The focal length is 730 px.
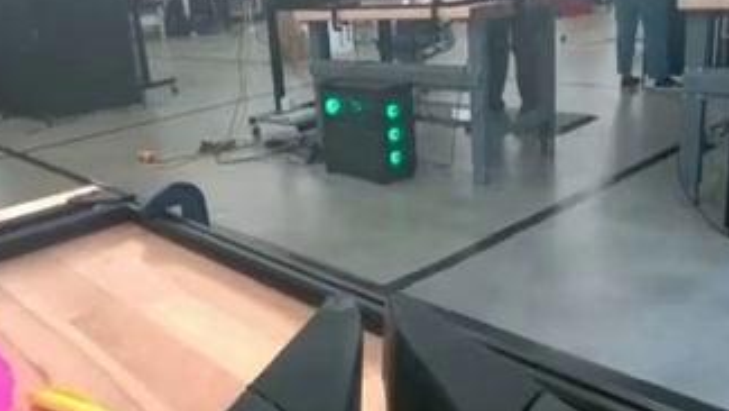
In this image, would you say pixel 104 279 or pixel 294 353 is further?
pixel 104 279

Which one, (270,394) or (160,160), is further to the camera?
(160,160)

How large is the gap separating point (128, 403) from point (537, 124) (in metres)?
3.918

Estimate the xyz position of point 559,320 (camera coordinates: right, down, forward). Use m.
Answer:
(0.609, 0.360, 2.324)

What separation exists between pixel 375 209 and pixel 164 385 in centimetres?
288.7

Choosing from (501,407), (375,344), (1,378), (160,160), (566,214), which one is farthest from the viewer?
(160,160)

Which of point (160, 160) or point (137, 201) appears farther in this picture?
point (160, 160)

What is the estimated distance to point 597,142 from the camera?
4171mm

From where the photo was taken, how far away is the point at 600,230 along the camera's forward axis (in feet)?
9.824

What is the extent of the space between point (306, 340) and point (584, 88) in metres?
5.379

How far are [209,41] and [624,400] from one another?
18.128 ft

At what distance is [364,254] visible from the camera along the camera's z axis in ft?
9.282

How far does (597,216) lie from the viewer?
3.126 m

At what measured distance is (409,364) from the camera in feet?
0.277

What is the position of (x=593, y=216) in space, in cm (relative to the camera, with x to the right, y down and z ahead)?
(96.0, 4.7, 313.0)

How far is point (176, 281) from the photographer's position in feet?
2.020

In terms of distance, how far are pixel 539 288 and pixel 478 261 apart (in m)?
0.294

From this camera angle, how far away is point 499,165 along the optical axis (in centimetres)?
387.1

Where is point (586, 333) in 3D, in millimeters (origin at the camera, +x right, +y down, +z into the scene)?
(664, 385, 2229)

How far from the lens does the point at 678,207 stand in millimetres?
3157

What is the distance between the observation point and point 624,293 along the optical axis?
2.464 metres

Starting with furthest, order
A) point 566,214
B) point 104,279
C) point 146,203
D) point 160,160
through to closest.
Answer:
point 160,160 → point 566,214 → point 146,203 → point 104,279

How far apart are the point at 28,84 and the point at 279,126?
6.169 ft
